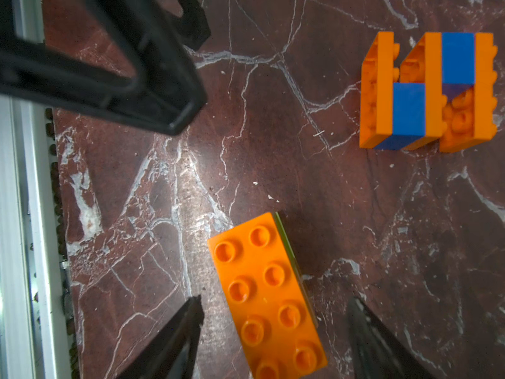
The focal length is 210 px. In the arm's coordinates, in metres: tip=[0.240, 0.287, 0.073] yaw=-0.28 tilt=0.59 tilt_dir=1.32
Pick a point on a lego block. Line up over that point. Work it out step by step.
Lego block: pixel (253, 257)
Going straight down, the gripper lands at: (273, 307)
Gap right in the image ≈ -0.009 m
Gap up in the image ≈ 0.021 m
Image right, in the arm's axes = (cos(yaw), sin(yaw)) = (cos(-0.28), sin(-0.28)) = (0.961, -0.276)
Image up, in the arm's axes = (-sin(yaw), cos(yaw)) = (0.276, 0.961)
Move = gap right × image right + gap up × image up = -0.009 × (0.961, -0.276) + 0.021 × (0.276, 0.961) = (-0.003, 0.023) m
Target = tip + move = (0.240, 0.287) + (-0.003, 0.023) = (0.237, 0.310) m
Distance to move = √((-0.003)² + 0.023²) = 0.023 m
Already lined up (within 0.02 m)? 0.023 ≥ 0.02, so no
